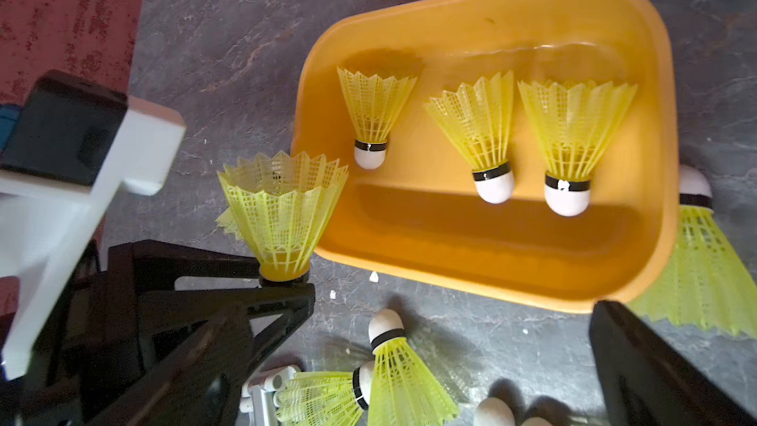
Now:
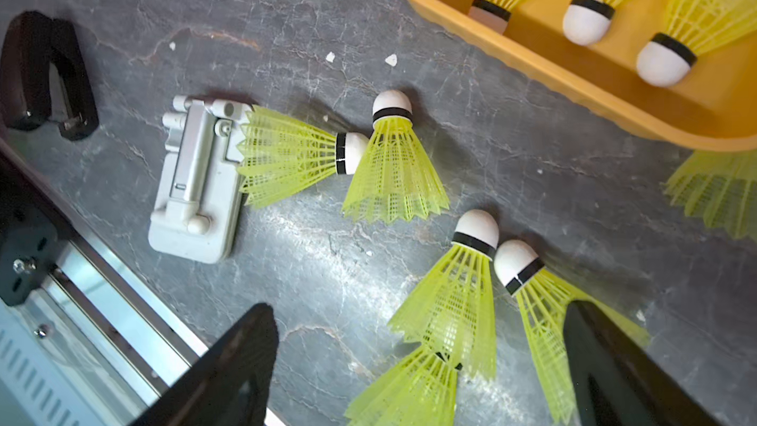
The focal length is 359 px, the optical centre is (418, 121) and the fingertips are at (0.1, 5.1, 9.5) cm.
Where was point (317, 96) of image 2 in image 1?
[335, 333]
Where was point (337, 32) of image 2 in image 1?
[329, 271]
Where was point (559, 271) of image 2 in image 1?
out of view
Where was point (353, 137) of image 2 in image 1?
[364, 371]
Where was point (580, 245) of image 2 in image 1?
[594, 395]
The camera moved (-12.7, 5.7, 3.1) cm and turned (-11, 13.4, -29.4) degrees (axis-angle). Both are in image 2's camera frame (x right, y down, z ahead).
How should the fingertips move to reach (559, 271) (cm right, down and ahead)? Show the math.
Match in image 1: out of view, so can't triangulate
Depth by eye ≈ 22.4 cm
Right of the camera ≈ 8.8 cm
Down from the camera ≈ 8.7 cm
Offset = (right, down, depth) - fingertips = (8.8, 8.7, 22.4) - (0.1, 5.1, 9.5) = (8.7, 3.6, 12.9) cm
Between the fingers? no
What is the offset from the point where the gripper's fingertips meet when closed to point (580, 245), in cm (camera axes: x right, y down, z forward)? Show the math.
Match in image 1: (594, 395)
Lens distortion: small
Without the rotation = (594, 395) rotated by (11, -13.4, 29.4) degrees = (374, 315)
Disparity in x = 374 - 580 = -206 px
Pixels from centre = 374 - 418 = -44 px
Depth = (focal length × move right - pixels from centre × move ahead) / disparity = (359 × (-12.7) - (-44) × 3.1) / (-206) = (-4559.3 - (-136.4)) / (-206) = -4422.9 / (-206) = 21.5 cm
Right of the camera ≈ 9.7 cm
Down from the camera ≈ 6.9 cm
Offset = (right, down, depth) - fingertips = (9.7, 6.9, 21.5) - (0.1, 5.1, 9.5) = (9.6, 1.8, 12.0) cm
Between the fingers? no
